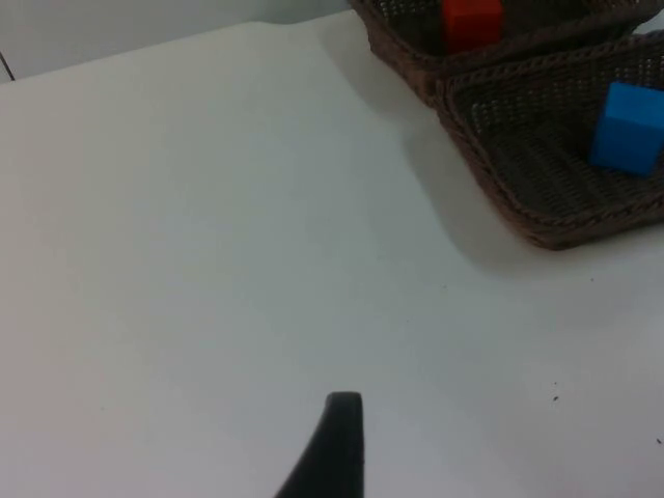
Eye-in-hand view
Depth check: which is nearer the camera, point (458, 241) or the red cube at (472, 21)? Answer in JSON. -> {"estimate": "point (458, 241)"}
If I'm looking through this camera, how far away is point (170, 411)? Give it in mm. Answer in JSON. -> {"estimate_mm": 436}
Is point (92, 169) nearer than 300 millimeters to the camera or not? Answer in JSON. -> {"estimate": false}
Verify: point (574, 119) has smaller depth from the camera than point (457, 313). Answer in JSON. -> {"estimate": false}
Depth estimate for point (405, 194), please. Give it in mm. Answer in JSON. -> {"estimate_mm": 557}
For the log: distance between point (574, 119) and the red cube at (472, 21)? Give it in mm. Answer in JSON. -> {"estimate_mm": 134}
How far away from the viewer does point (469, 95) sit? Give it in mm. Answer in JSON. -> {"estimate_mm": 554}
